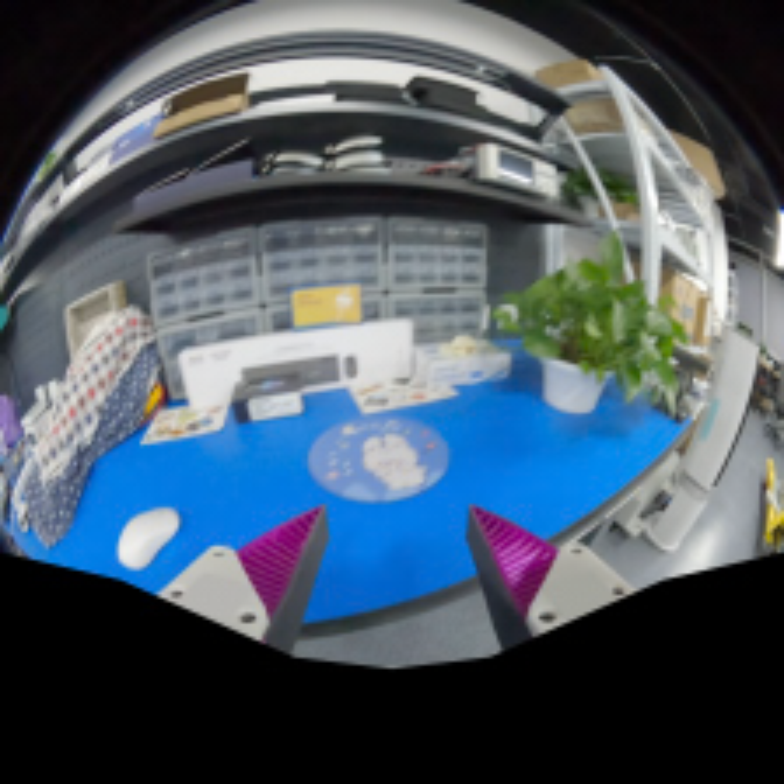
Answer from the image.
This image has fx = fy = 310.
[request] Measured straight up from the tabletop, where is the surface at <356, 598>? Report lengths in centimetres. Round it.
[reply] It's 0 centimeters up.
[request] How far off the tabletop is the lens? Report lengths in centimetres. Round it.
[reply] It's 29 centimeters up.
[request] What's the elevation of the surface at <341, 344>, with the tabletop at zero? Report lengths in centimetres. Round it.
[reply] It's 10 centimeters up.
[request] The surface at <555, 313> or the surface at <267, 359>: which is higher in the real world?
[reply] The surface at <555, 313> is higher.
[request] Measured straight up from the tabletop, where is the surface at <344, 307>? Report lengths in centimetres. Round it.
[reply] It's 18 centimeters up.
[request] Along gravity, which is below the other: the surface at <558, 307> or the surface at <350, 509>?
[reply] It's the surface at <350, 509>.
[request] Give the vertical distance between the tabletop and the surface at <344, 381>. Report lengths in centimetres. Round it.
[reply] Its height is 2 centimeters.
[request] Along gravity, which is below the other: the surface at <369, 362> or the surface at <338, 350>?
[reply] It's the surface at <369, 362>.
